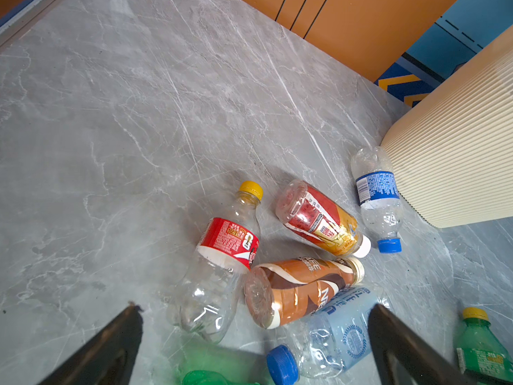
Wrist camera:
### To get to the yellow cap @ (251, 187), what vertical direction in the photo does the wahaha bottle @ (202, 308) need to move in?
up

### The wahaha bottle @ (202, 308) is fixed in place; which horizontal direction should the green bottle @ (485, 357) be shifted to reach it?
left

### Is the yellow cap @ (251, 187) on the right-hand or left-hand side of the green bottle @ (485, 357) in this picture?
left

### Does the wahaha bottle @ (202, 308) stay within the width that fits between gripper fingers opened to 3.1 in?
yes

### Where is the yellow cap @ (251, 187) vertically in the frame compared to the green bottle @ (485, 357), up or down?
up

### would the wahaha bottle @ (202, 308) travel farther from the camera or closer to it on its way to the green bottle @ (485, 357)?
farther

